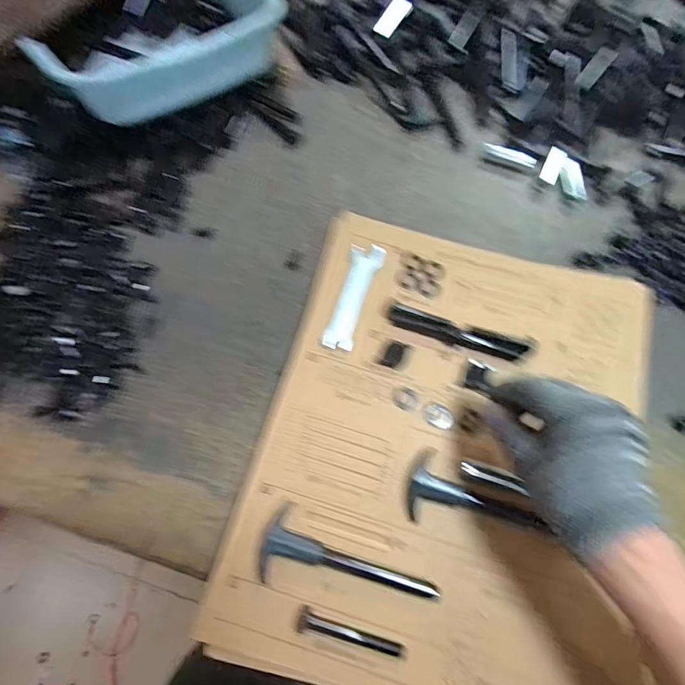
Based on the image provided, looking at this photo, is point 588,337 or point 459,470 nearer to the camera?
point 459,470

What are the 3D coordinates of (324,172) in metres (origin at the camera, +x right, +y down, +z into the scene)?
(-0.020, -0.192, 0.481)

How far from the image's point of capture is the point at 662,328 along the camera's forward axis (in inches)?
16.35

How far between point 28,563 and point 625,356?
4.030 ft

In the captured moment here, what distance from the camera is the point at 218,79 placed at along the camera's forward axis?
44.4 centimetres

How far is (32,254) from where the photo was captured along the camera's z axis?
1.320ft

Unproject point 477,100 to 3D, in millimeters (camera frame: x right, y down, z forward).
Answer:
(162, -291, 511)

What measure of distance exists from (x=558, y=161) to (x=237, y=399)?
1.405 feet

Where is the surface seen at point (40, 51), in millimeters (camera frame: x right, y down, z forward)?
(-280, -269, 394)

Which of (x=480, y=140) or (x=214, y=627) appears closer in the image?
(x=214, y=627)

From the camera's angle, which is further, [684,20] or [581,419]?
[684,20]

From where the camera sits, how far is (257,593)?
0.31m

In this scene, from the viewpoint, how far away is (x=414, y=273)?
0.41 meters

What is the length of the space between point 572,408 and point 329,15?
531 millimetres

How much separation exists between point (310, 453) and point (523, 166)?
1.281 ft

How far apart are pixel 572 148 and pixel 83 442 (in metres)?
0.58

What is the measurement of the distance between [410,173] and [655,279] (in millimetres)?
274

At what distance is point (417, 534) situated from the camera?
326 mm

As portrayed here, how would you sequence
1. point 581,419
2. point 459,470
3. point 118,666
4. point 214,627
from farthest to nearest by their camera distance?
point 118,666 > point 459,470 > point 214,627 > point 581,419

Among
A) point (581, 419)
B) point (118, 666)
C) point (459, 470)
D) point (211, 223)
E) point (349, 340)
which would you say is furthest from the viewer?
point (118, 666)

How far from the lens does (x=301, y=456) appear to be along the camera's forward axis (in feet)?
1.14

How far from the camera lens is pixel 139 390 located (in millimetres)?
379

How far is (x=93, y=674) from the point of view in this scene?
2.960 feet
